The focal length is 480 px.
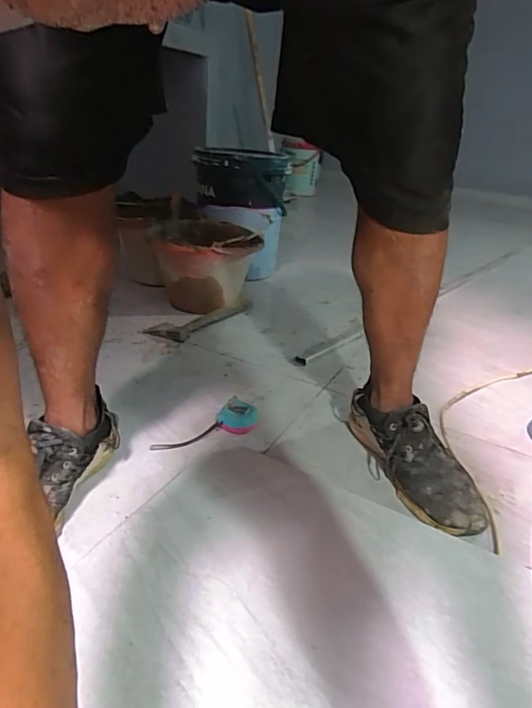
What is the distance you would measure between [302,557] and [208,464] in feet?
0.69

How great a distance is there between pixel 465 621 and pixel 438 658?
0.06 metres

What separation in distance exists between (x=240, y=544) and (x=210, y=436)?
0.24m

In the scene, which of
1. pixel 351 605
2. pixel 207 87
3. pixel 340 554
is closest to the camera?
pixel 351 605

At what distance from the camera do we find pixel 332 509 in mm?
657

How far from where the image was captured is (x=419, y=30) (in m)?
0.45

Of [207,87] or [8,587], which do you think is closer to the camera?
[8,587]

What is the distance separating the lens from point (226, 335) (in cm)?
119.0

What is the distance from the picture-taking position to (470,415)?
956 mm

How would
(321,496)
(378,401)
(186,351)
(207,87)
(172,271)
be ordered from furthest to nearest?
(207,87), (172,271), (186,351), (378,401), (321,496)

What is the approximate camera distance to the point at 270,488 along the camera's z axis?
0.69 m

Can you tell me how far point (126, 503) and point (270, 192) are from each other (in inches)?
42.47

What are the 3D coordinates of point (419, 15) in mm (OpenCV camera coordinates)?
(143, -315, 447)

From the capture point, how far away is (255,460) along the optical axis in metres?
0.74

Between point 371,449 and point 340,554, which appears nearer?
point 340,554

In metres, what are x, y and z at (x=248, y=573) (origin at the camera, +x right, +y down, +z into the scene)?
(-0.020, 0.255, 0.557)

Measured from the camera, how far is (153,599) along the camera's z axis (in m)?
0.52

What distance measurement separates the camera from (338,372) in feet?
3.50

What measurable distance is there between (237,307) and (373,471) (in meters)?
0.71

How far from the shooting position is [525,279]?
1.74m

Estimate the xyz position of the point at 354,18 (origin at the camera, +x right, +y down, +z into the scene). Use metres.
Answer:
(0.088, -0.336, 0.481)

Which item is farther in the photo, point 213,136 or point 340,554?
point 213,136

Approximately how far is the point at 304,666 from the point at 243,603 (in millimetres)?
89
